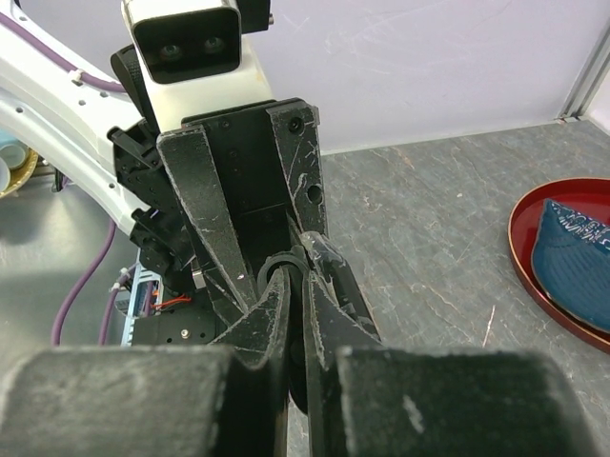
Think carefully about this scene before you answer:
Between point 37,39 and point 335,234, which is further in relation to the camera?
point 335,234

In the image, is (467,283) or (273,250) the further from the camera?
(467,283)

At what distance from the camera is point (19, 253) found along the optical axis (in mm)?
563

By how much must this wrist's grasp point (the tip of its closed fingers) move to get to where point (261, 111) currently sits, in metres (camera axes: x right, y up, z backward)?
(-0.017, 0.075, -0.025)

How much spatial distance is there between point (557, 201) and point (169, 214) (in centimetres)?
55.8

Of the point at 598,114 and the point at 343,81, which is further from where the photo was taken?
the point at 598,114

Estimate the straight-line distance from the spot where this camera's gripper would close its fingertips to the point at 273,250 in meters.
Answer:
0.058

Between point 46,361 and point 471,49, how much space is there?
77.2 cm

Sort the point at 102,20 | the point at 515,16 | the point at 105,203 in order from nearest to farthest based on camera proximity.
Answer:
the point at 105,203 → the point at 102,20 → the point at 515,16

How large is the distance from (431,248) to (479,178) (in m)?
0.185

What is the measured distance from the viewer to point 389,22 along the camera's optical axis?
601 mm

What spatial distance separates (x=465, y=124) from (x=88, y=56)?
69.9cm

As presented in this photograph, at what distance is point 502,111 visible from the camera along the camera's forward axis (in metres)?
0.761

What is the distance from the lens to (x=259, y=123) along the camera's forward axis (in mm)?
176

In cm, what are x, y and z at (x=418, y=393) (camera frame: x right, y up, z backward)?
(1.0, -1.4, -3.2)

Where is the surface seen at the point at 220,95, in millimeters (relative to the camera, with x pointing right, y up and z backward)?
(-40, 64, -179)

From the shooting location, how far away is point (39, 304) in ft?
1.642

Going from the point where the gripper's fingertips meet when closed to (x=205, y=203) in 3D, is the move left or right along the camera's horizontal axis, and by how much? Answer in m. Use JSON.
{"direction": "left", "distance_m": 0.041}

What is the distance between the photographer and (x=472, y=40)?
0.642 metres

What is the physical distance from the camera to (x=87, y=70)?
30.9 centimetres

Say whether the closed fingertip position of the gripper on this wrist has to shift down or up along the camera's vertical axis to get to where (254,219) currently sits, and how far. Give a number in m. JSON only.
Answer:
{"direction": "up", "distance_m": 0.026}

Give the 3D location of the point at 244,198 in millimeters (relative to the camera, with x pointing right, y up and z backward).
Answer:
(-30, 16, -190)

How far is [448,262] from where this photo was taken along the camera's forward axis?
510 mm

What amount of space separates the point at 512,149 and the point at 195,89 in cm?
65.6

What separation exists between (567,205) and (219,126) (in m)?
0.589

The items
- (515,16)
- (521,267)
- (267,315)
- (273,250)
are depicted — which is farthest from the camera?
(515,16)

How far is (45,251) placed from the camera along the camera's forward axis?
563mm
